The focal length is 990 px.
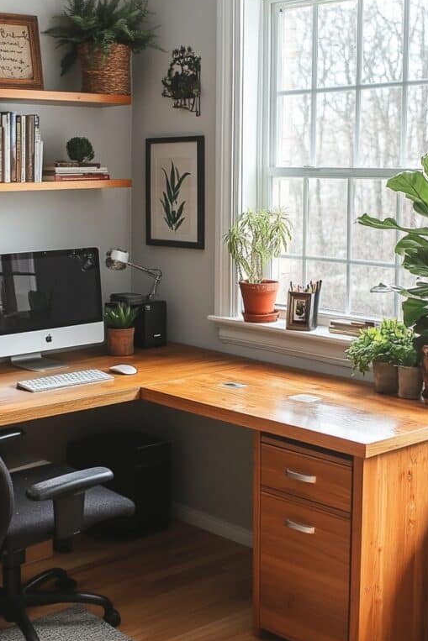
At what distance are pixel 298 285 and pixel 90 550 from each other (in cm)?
134

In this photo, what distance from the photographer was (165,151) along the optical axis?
422cm

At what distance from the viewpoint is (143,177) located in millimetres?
4352

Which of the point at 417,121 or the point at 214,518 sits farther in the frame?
the point at 214,518

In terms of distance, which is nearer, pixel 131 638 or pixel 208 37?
pixel 131 638

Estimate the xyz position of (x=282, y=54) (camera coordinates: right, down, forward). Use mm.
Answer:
(268, -1037, 3884)

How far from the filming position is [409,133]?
3.50 m

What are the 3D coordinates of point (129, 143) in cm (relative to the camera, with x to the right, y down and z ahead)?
(-38, -78, 439)

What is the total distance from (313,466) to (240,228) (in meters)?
1.28

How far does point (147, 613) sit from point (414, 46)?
2.15 meters

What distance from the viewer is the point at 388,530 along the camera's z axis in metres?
2.89

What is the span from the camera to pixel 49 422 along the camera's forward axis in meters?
4.18

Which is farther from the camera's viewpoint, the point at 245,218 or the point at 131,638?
the point at 245,218

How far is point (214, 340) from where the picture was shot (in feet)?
13.6

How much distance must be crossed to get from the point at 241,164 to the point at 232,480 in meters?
1.29

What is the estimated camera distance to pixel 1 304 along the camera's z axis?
3646 millimetres

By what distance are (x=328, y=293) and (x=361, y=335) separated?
0.52 m

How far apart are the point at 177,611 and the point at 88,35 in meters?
2.24

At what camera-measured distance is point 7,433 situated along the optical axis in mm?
3287

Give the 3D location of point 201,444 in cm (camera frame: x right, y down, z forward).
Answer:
(-5, 53, 423)

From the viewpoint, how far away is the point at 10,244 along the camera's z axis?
4.00m
